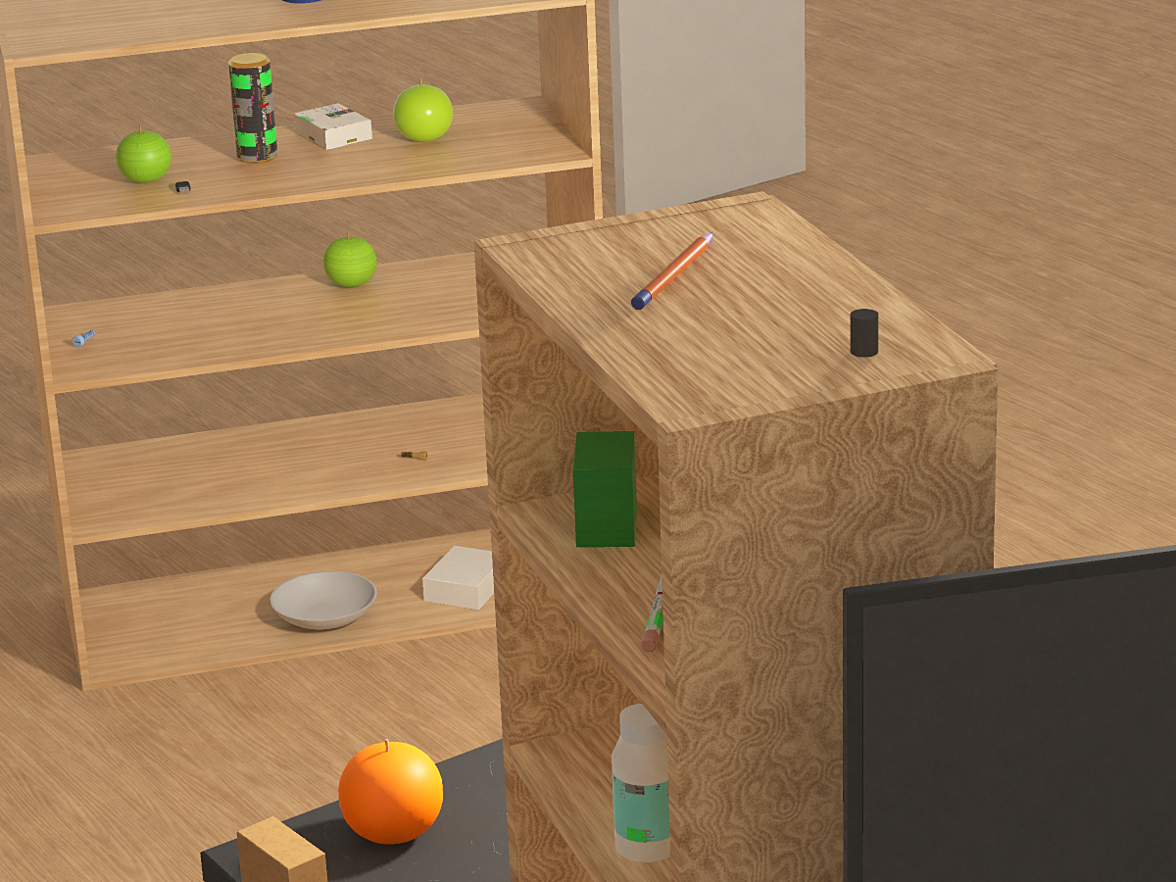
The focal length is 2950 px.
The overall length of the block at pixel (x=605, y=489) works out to 0.08 metres.
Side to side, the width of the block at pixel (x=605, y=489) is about 0.04 metres.
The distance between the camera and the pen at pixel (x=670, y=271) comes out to 1.82 metres.
